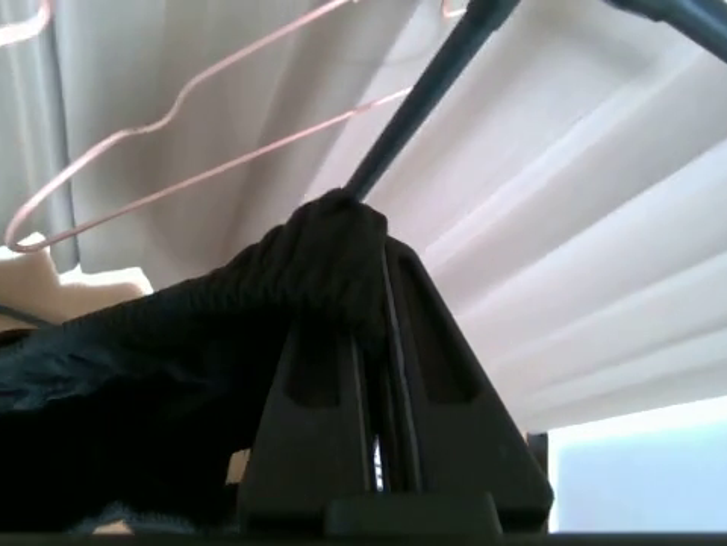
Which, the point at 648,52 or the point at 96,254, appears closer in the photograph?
the point at 648,52

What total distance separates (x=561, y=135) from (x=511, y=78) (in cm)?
10.8

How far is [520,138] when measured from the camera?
655 mm

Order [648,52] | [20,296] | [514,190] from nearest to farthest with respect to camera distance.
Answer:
[648,52] < [514,190] < [20,296]

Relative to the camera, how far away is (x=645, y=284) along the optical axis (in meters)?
0.861

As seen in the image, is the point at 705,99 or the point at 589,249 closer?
the point at 705,99

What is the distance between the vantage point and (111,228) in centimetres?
101.7

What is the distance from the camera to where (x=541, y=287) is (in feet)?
3.045

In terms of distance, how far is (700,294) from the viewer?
0.855 meters

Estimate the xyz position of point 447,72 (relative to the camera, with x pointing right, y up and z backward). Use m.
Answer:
(0.048, 0.115, -0.282)

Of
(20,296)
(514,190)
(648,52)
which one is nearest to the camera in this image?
(648,52)

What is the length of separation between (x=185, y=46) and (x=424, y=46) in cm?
32.7

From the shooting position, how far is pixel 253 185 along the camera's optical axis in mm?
863

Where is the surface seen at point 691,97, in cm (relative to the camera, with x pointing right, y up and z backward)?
(36.1, 19.3, -56.1)

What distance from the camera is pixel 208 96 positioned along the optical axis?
697mm

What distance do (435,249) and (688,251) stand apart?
381 mm

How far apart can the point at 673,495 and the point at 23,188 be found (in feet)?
5.082

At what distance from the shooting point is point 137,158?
2.788 feet

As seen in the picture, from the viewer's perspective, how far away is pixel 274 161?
0.792 meters

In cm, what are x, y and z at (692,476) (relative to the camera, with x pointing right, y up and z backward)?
(69.8, -43.4, -107.9)

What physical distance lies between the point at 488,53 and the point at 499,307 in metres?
0.566

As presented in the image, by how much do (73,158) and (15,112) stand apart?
14.3cm

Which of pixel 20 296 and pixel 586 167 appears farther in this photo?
pixel 20 296
